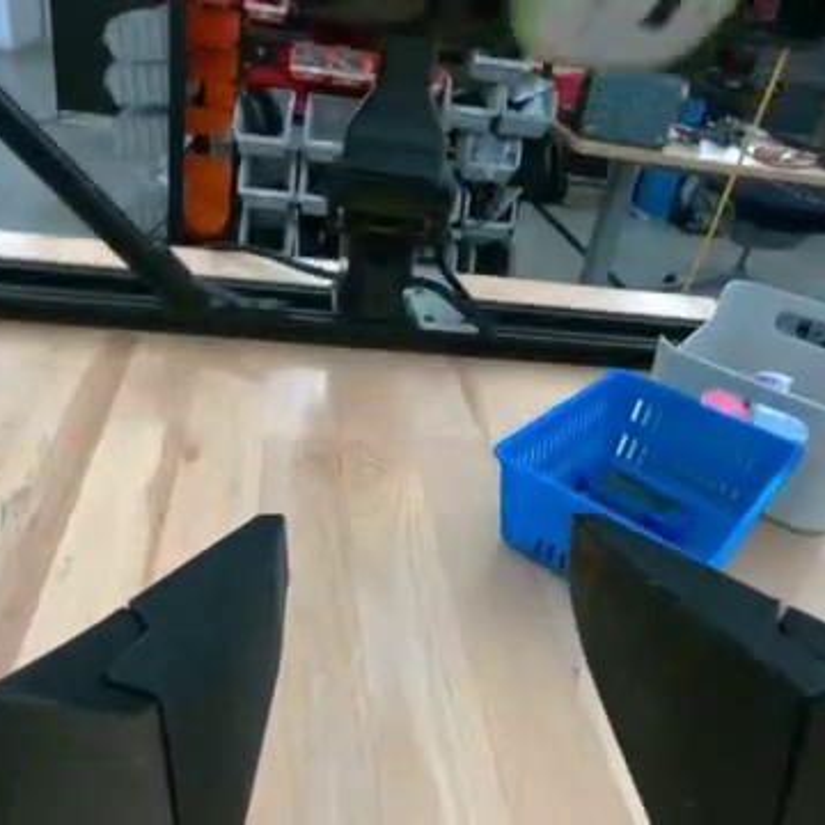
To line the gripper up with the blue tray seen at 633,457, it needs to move 0.164 meters right.
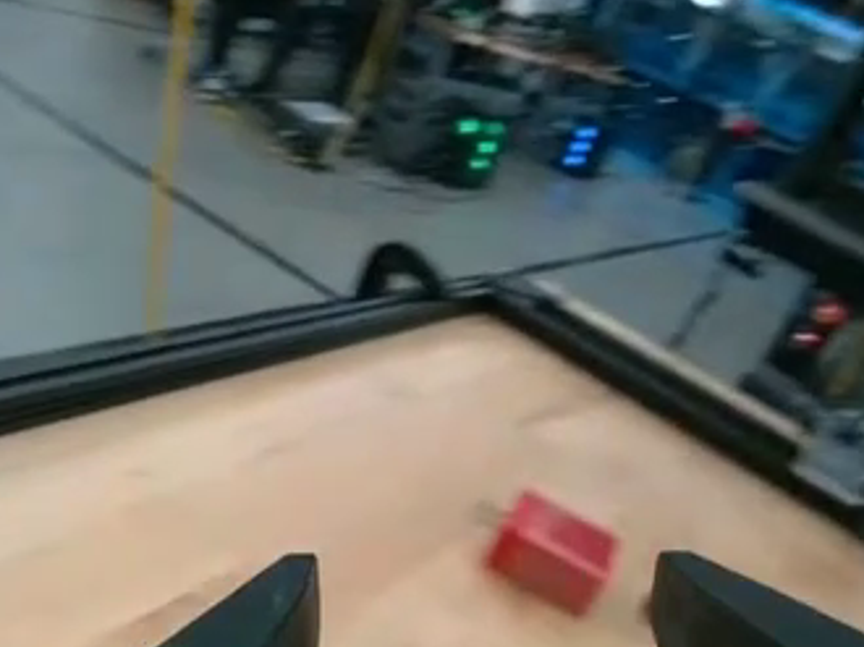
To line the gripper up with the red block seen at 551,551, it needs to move 0.057 meters right.
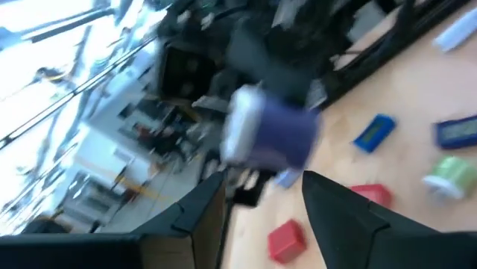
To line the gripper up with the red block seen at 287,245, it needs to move 0.059 meters right.
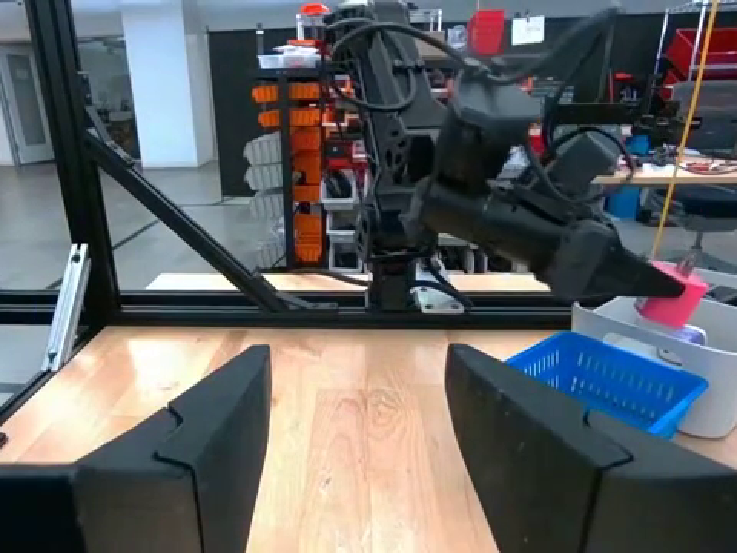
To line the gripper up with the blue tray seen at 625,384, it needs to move 0.249 meters right.
